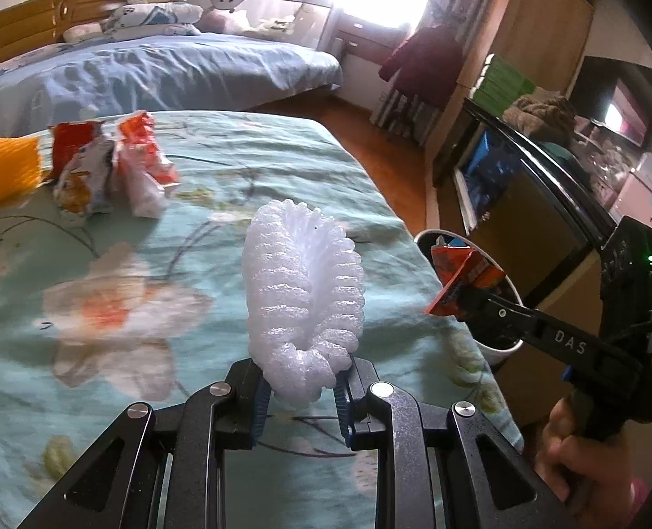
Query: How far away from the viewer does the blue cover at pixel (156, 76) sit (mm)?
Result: About 398mm
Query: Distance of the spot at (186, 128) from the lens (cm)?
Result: About 27.7cm
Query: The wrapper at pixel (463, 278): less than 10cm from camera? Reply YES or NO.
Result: NO
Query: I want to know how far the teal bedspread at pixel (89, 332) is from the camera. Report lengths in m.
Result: About 0.107m
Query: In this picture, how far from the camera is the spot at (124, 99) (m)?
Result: About 0.344m
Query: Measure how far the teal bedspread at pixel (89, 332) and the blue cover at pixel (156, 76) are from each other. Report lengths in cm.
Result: About 56.5cm
